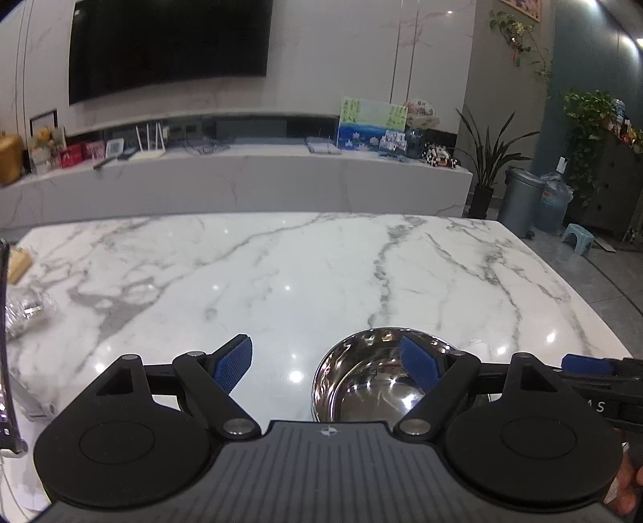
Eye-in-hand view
Input: Camera distance of pixel (306, 14)?
Output: 1.1 m
Input: How far does pixel (306, 14) sit from pixel (265, 306)?
Output: 1.5 m
Input: what is distance of pixel (222, 186) to the camera
Output: 1.3 m
Input: what's the gap in depth from pixel (181, 454) to pixel (349, 66)
Output: 1.3 m
Input: Between pixel (265, 306) and pixel (545, 190), which is at greater depth?
Output: pixel (545, 190)
